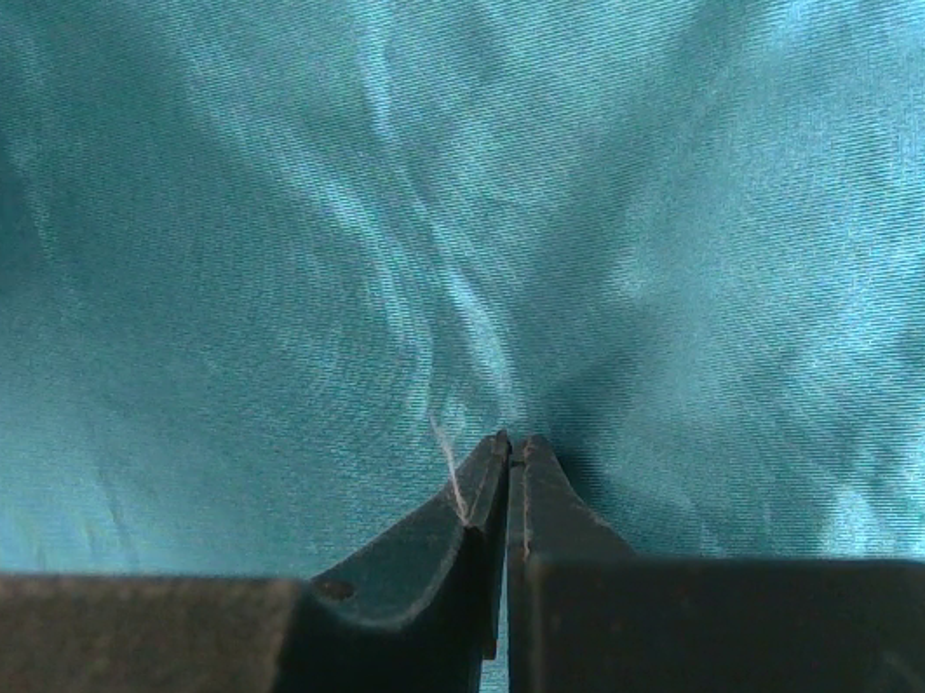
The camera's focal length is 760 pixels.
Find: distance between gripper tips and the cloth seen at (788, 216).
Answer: I estimate 6.8 centimetres.
